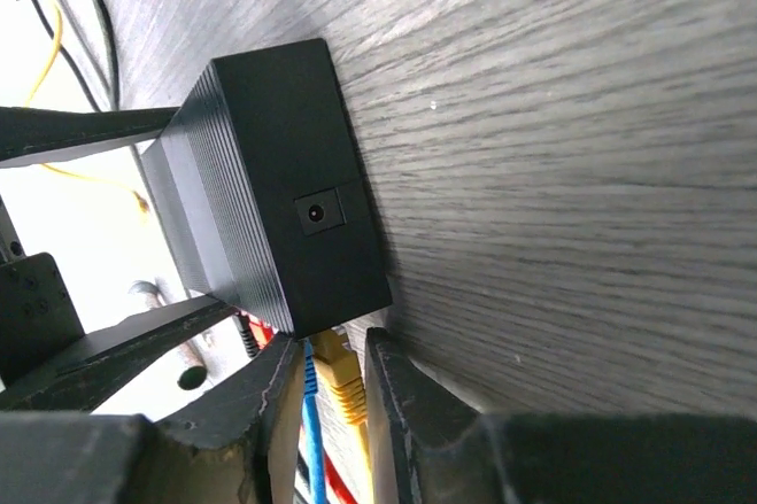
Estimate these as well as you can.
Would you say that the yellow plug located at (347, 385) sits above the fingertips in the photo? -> no
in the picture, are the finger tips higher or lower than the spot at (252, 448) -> higher
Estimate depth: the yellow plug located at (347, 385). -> about 15 centimeters
